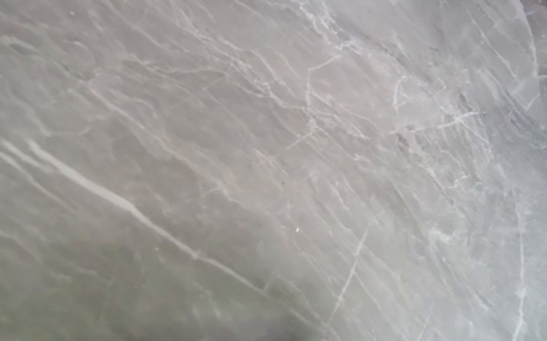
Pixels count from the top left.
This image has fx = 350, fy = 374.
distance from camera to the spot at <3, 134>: 10 centimetres
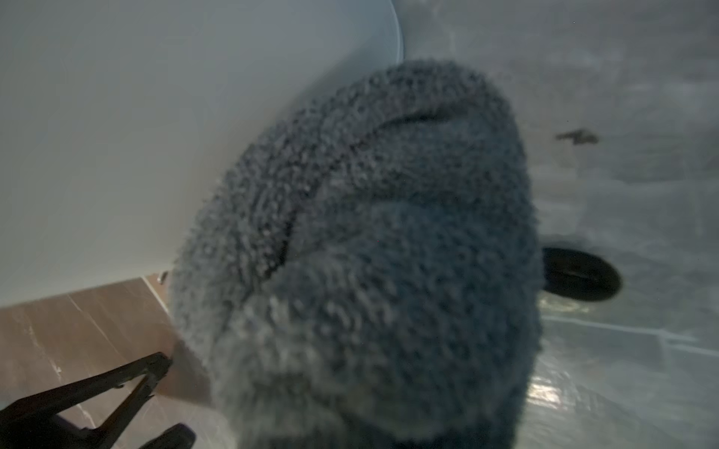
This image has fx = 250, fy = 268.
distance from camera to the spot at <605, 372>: 10 centimetres
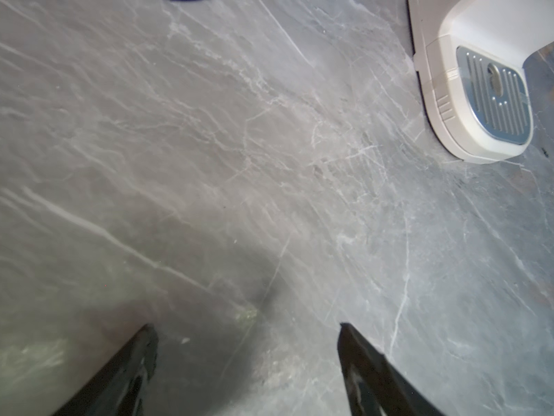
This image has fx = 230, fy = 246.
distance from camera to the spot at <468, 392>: 18 centimetres
